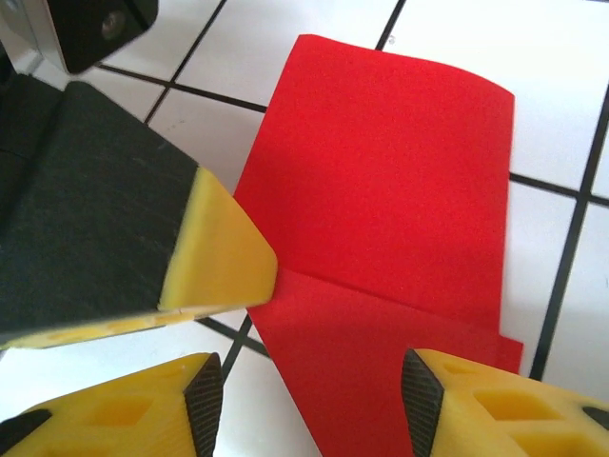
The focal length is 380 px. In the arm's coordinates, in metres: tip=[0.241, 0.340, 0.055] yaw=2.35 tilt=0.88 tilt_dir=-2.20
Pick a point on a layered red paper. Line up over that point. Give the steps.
Layered red paper: pixel (373, 186)
Where the gripper would land: (335, 377)
Offset right in the image ≈ 0.019 m
Offset up in the image ≈ 0.075 m
Image right, in the arm's axes = (cos(yaw), sin(yaw)) = (cos(2.35), sin(2.35)) = (-0.703, 0.711)
Image up, in the arm's axes = (-sin(yaw), cos(yaw)) = (-0.711, -0.703)
Move = offset right × image right + offset up × image up = 0.019 × (-0.703, 0.711) + 0.075 × (-0.711, -0.703) = (-0.067, -0.039) m
Goal = tip + move = (0.241, 0.340) + (-0.067, -0.039) = (0.174, 0.301) m
Length of the move = √((-0.067)² + (-0.039)²) = 0.078 m
Lined up to begin with (within 0.02 m)? 0.078 ≥ 0.02, so no
